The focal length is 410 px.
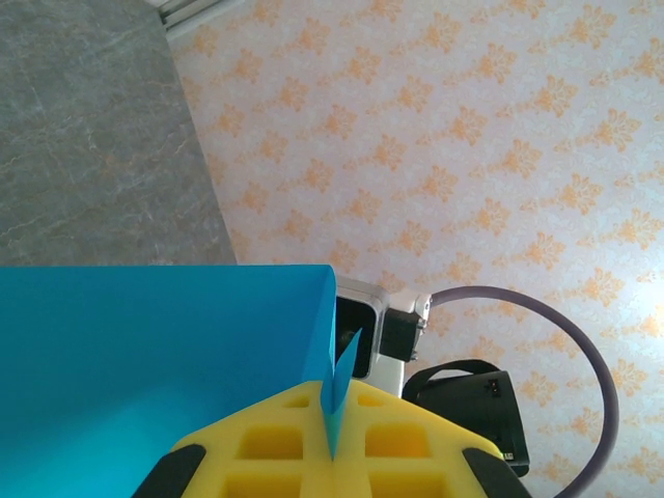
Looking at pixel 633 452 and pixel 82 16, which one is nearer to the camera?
pixel 82 16

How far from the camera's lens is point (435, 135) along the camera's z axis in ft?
2.067

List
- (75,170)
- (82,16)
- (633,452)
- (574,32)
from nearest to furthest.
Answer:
(75,170)
(82,16)
(574,32)
(633,452)

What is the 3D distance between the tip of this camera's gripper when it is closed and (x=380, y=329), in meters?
0.105

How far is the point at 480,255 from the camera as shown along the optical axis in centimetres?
63.8

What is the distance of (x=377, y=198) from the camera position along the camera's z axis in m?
0.670

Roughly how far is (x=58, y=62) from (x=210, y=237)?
28.5 centimetres

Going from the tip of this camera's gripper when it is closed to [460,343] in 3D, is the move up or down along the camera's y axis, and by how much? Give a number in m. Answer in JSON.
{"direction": "down", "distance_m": 0.121}

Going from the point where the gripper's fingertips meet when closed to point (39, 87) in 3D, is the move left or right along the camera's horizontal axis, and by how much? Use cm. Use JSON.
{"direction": "left", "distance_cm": 29.5}

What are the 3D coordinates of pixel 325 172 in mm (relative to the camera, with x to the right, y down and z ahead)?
(-3, -130, 689)

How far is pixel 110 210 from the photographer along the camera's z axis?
45.9cm

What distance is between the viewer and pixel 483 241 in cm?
63.4

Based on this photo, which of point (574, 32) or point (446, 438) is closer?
point (446, 438)

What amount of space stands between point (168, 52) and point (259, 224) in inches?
12.40

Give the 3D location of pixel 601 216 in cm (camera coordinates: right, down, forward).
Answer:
(39.5, -4.8, 58.3)

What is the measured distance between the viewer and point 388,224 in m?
0.672

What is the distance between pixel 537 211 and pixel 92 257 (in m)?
0.591

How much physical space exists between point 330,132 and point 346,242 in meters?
0.185

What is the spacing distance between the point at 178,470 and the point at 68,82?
20.56 inches

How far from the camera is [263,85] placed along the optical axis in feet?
2.284

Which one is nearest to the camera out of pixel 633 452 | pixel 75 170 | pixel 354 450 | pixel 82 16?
pixel 354 450

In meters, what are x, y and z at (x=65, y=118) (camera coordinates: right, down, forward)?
(-0.280, -0.141, 0.433)

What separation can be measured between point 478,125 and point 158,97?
0.478m

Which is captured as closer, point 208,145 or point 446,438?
point 446,438

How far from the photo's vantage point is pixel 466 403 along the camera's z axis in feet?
0.825

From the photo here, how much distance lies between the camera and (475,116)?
0.609 meters

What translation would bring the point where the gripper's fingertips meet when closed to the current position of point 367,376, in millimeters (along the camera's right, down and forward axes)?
(19, 27, 104)
